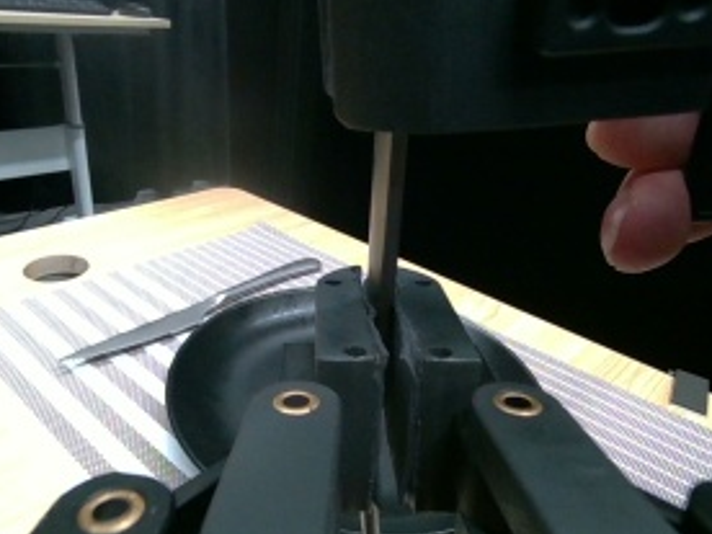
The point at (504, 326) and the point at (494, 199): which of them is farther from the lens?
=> My answer is the point at (494, 199).
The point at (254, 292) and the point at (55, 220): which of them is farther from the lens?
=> My answer is the point at (55, 220).
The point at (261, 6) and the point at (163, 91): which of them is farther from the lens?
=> My answer is the point at (163, 91).
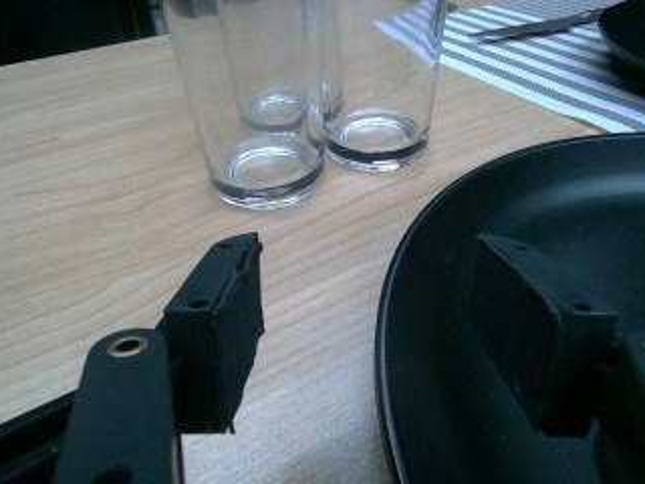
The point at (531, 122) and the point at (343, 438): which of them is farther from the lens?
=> My answer is the point at (531, 122).
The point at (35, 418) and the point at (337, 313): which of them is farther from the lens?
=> My answer is the point at (337, 313).
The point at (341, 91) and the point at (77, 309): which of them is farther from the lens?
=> My answer is the point at (341, 91).
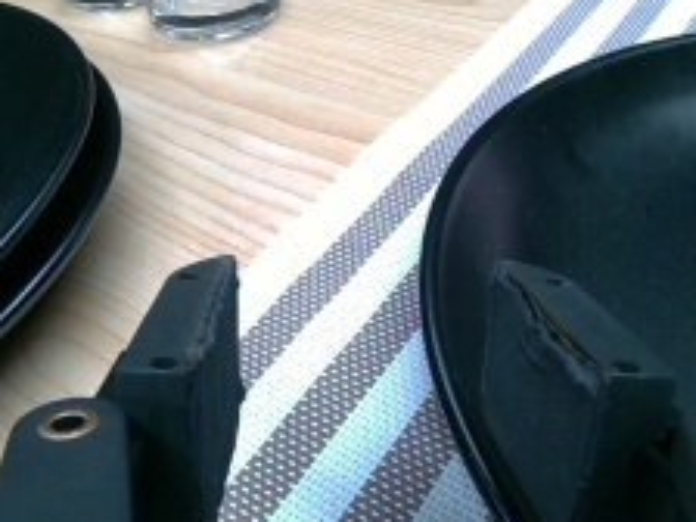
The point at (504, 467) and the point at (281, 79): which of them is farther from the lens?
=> My answer is the point at (281, 79).
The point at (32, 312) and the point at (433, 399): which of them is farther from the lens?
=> My answer is the point at (32, 312).
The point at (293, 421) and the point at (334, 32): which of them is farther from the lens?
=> My answer is the point at (334, 32).
